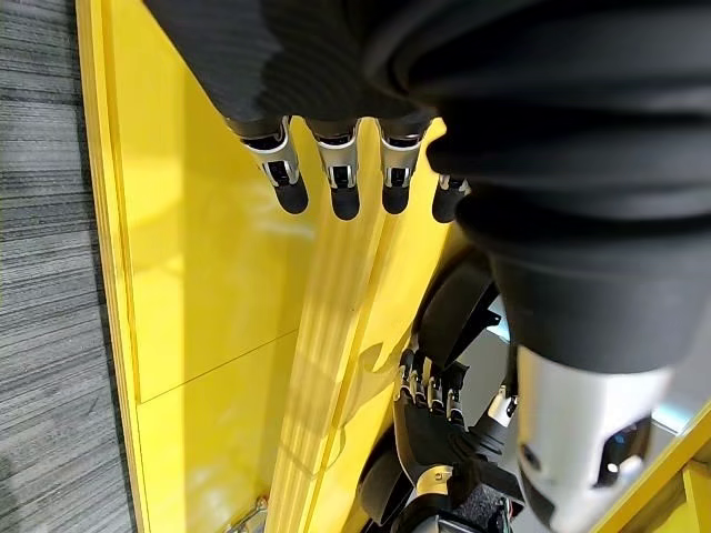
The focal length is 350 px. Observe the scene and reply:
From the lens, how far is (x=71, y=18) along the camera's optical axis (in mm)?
424

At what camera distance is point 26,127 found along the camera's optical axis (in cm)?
42.8

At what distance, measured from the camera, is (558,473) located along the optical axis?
0.09 meters

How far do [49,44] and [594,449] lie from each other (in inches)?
25.41

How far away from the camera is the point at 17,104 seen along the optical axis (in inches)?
16.31

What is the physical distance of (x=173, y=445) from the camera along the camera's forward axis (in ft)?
2.02

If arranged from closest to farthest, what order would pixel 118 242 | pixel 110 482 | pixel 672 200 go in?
pixel 672 200 < pixel 118 242 < pixel 110 482

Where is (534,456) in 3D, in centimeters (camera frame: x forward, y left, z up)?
(9.1, -4.5, -4.4)

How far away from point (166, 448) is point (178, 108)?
1.772 ft

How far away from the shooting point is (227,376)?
0.66 meters

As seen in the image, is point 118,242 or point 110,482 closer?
point 118,242

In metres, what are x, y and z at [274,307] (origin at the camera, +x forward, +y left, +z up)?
(0.706, 0.180, -0.042)

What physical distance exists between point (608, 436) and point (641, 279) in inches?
1.80

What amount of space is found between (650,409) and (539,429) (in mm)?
23

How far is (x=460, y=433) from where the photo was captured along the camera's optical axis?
0.33 meters

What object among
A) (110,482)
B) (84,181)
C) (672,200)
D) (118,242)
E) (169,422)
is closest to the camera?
(672,200)

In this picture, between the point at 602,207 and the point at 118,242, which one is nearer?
the point at 602,207

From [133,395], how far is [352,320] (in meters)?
0.45

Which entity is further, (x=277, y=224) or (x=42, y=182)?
(x=277, y=224)

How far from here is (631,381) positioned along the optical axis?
67mm

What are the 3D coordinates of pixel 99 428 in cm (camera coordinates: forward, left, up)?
(66.5, 50.4, -27.1)

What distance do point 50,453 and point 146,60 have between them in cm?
66.0

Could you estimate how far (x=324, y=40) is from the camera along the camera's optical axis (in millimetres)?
62
